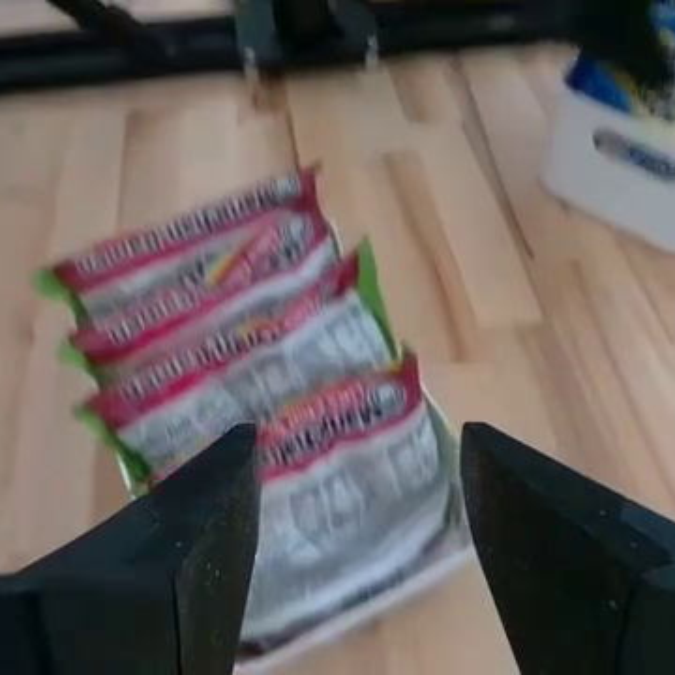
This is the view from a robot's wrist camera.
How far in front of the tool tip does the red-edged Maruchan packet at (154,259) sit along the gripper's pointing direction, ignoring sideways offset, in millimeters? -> approx. 169 mm
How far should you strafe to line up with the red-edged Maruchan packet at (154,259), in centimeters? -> 7.9 cm to the left
